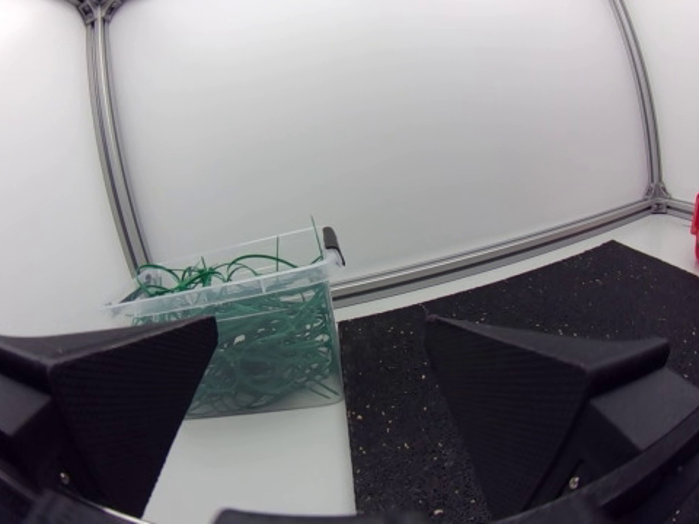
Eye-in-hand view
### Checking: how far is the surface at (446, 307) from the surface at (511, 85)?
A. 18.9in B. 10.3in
A

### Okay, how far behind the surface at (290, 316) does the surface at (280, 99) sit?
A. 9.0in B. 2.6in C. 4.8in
A

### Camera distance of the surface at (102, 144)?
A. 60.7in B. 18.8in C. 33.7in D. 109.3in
B

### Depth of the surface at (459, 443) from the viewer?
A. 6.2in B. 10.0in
B

